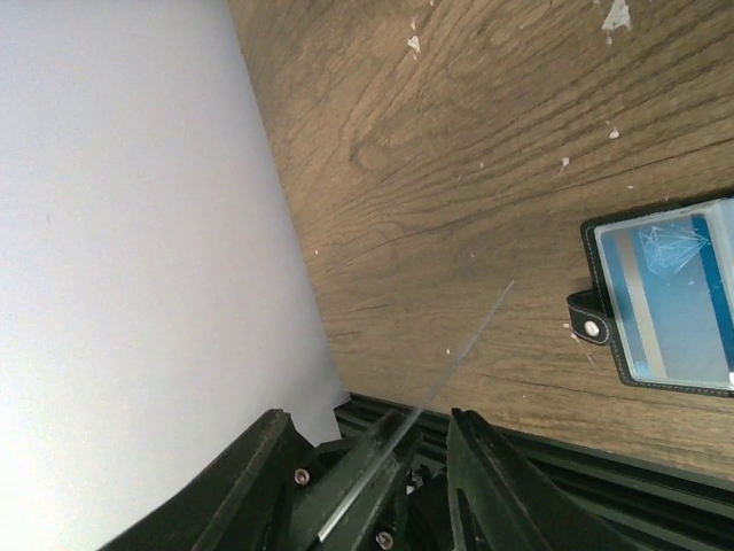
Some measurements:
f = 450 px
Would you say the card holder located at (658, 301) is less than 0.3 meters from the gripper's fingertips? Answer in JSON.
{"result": true}

